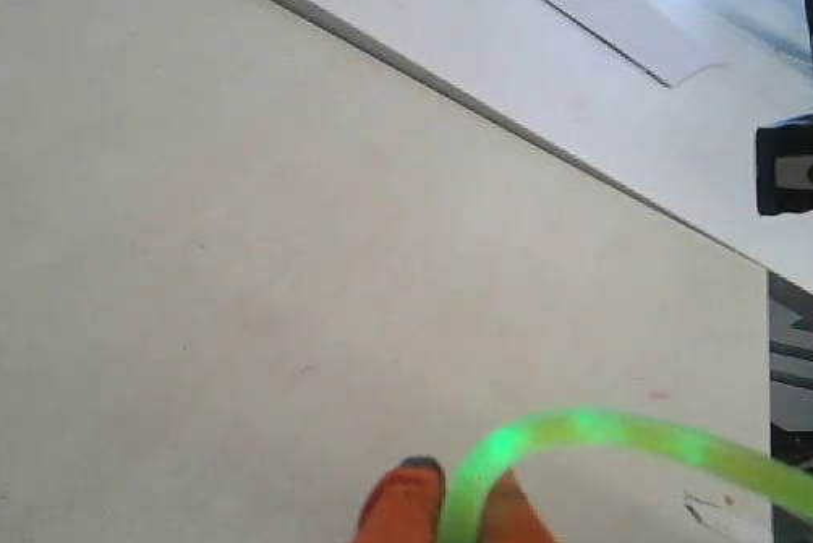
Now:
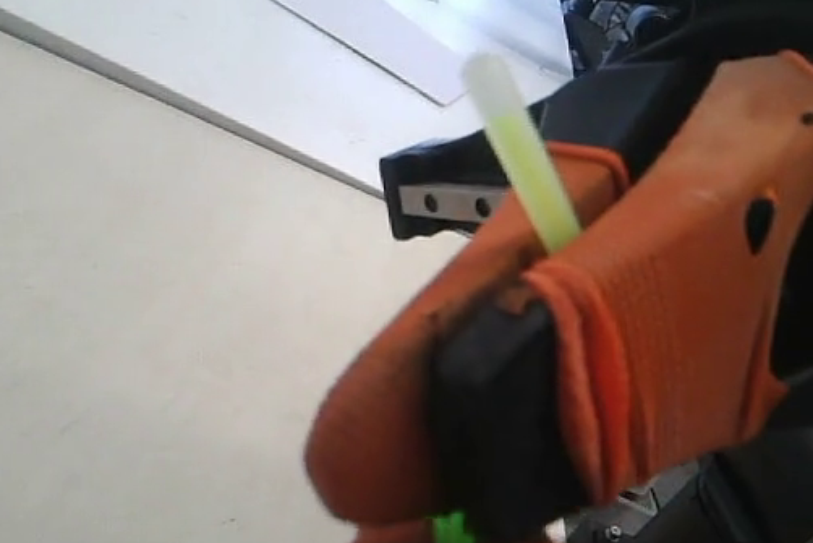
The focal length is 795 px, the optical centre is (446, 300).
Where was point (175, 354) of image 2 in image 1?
[401, 313]
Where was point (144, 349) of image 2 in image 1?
[375, 306]
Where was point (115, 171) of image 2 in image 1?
[357, 135]
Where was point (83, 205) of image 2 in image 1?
[328, 165]
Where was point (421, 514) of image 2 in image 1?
on the gripper
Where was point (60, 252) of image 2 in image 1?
[307, 207]
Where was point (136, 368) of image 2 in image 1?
[367, 323]
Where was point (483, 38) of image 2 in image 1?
[714, 16]
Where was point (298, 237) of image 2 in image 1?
[517, 211]
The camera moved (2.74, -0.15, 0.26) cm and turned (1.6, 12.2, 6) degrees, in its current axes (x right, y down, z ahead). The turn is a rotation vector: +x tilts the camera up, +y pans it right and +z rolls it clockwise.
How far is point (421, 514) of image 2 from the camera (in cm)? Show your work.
In image 1: it moves with the camera, so can't triangulate
Depth ≈ 9.3 cm
